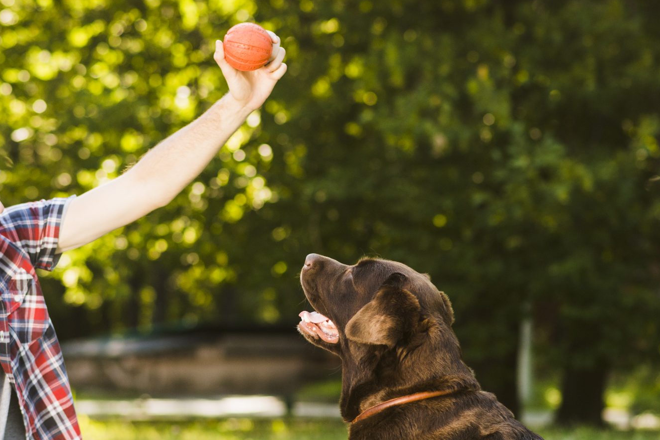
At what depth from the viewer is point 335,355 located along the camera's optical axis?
3.79 meters

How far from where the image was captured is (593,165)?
10.9 m

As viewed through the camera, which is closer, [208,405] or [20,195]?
[20,195]

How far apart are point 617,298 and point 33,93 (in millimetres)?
7419

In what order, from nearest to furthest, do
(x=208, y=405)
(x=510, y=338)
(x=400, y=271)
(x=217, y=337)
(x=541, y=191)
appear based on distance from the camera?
(x=400, y=271) < (x=541, y=191) < (x=510, y=338) < (x=217, y=337) < (x=208, y=405)

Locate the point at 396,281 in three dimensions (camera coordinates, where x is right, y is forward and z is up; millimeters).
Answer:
(229, 3494, -216)

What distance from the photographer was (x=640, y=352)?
12.9m

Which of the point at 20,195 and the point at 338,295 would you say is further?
the point at 20,195

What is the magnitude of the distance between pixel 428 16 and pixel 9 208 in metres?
8.76

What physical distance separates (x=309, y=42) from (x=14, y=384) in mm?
9400

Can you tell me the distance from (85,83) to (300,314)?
8.44 meters

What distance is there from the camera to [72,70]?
1185 centimetres

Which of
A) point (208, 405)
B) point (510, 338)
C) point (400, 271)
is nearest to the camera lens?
point (400, 271)

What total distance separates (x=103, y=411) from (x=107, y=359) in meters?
1.03

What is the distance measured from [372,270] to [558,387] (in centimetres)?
1308

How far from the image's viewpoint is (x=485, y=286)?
41.5ft

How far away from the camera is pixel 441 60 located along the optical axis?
36.2ft

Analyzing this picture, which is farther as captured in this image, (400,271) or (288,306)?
(288,306)

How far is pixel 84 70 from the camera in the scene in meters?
11.9

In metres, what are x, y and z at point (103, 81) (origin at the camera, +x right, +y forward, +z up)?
(-2.68, 11.85, 1.63)

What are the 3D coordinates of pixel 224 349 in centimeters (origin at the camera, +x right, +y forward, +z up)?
(-175, 1650, -215)

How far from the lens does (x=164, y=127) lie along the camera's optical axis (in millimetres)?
11445

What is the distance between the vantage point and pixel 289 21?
12285mm
